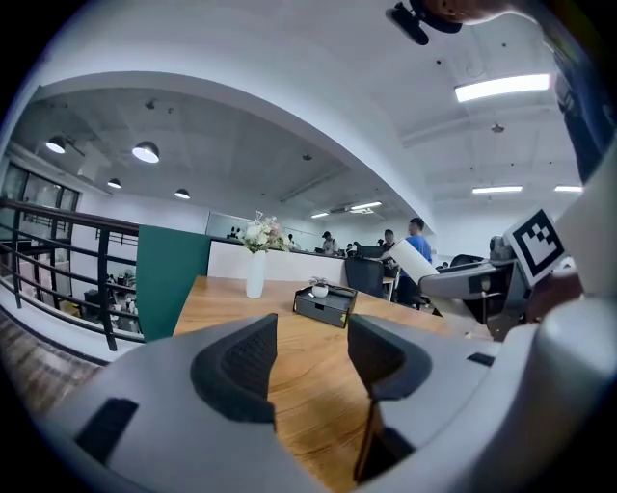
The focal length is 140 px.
Comparing the white vase located at 256,272 with the case located at 320,307, the nearer to the camera is the case.
The range from the camera to pixel 362,191 is 15 ft.
In the real scene, the white vase located at 256,272 and pixel 413,200 are separated by 11 ft, point to point.
Between pixel 413,186 and the case located at 320,307, the distance is 11 ft.
Seen from the camera, pixel 413,200 lies at a depth of 8 ft.
